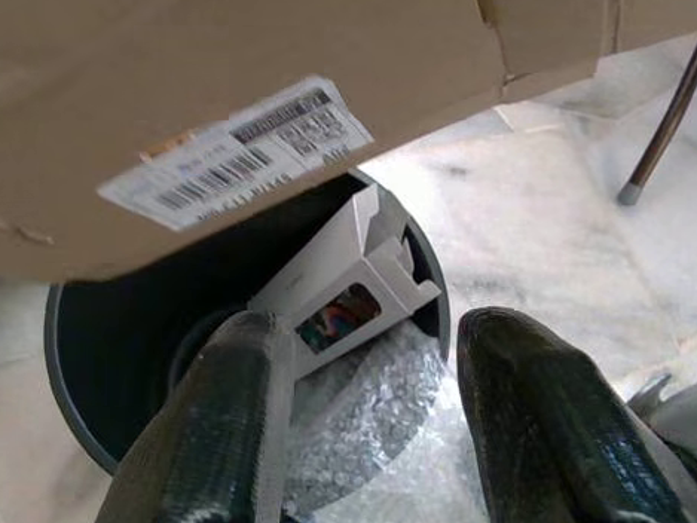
Q1. Do you think the cardboard near (177, 66) or the small white printed carton near (354, 280) is closer to the camera?
A1. the cardboard

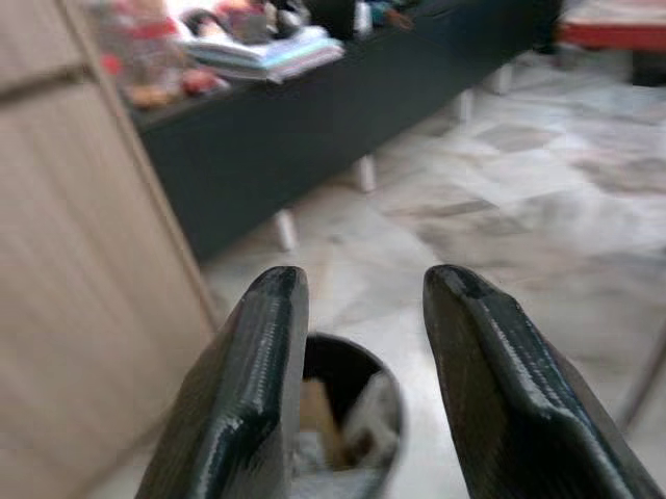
Q2. Do you think the spot at (237, 347) or the brown cardboard box near (314, 402) is closer to the camera?
A2. the spot at (237, 347)

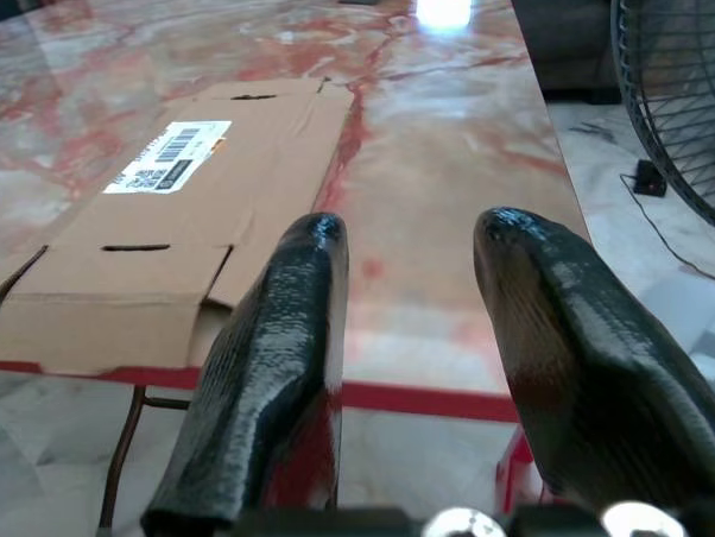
Q3. Do you think the spot at (69, 370) or the box near (175, 222) is closer to the camera?
A3. the spot at (69, 370)

